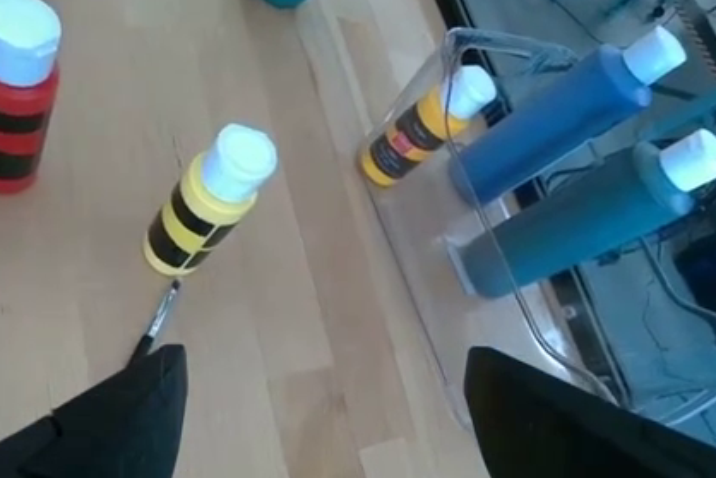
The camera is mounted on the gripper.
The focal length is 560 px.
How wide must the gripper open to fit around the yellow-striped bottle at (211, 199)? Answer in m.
0.030 metres

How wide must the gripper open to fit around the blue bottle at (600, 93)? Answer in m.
0.045 metres

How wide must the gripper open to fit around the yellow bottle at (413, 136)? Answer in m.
0.032 metres

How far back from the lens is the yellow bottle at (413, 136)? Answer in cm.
36.4 centimetres

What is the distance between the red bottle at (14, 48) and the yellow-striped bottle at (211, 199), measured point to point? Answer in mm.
92 millimetres

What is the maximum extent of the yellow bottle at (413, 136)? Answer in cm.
10.1 centimetres

